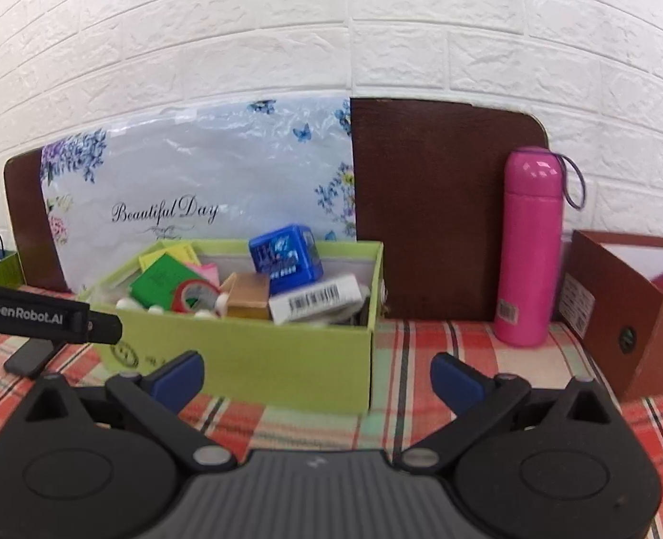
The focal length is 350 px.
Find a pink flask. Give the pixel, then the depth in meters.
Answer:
(527,244), 0.304 meters

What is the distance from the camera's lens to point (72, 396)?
2.57 inches

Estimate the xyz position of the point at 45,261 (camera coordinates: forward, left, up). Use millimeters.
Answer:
(483, 510, 13)

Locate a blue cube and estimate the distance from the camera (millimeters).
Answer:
(283, 258), 333 millimeters

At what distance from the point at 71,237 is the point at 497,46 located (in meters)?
0.633

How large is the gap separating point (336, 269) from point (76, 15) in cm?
55.3

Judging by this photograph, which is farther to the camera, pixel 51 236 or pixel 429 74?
pixel 51 236

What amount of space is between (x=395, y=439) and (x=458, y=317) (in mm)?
195

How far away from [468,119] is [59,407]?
0.378 meters

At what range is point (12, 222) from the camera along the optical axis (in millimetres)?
477

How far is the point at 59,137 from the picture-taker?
411mm

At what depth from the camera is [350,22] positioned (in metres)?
0.314

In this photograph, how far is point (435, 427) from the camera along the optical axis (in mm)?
256

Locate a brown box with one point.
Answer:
(634, 311)

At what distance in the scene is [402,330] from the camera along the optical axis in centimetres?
37.8

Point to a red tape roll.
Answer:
(188, 295)

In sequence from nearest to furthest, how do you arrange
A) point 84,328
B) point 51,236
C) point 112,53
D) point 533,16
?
point 84,328, point 533,16, point 112,53, point 51,236

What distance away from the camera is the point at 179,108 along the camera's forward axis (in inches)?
14.55

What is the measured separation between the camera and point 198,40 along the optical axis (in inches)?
13.36

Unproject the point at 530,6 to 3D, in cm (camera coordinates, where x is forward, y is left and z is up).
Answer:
(26.7, -22.7, 29.2)

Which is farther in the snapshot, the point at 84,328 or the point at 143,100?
the point at 143,100
